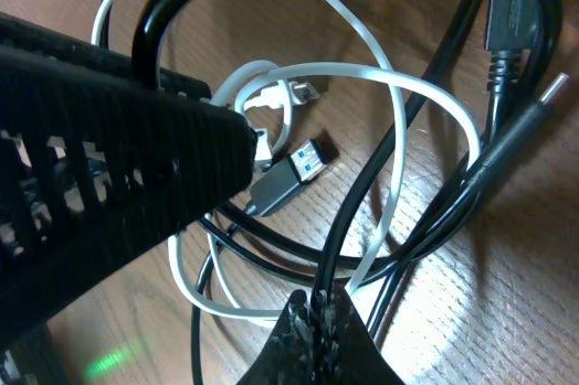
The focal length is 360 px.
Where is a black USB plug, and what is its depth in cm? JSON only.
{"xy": [299, 167], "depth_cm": 13.9}
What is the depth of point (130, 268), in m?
0.235
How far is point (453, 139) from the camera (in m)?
0.111
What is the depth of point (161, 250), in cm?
21.2
